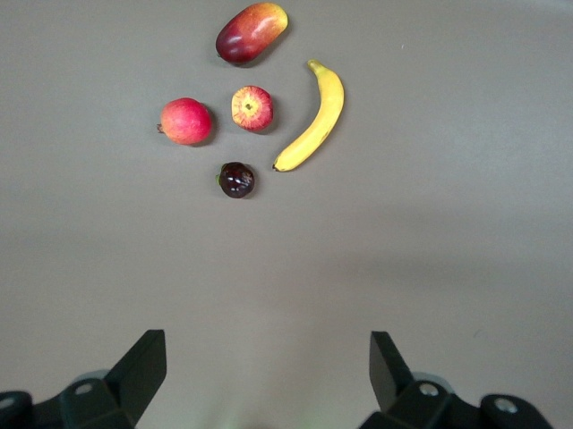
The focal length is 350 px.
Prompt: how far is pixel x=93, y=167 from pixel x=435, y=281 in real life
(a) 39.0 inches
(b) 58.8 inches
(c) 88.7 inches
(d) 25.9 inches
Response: d

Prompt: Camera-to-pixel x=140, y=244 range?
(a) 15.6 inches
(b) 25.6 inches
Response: b

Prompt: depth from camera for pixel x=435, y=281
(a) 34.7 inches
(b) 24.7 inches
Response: b

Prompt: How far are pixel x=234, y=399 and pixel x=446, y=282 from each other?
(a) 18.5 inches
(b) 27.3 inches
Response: a

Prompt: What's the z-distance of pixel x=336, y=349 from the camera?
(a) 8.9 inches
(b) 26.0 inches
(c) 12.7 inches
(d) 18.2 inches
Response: b

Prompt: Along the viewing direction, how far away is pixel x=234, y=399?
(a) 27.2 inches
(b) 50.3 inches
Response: a

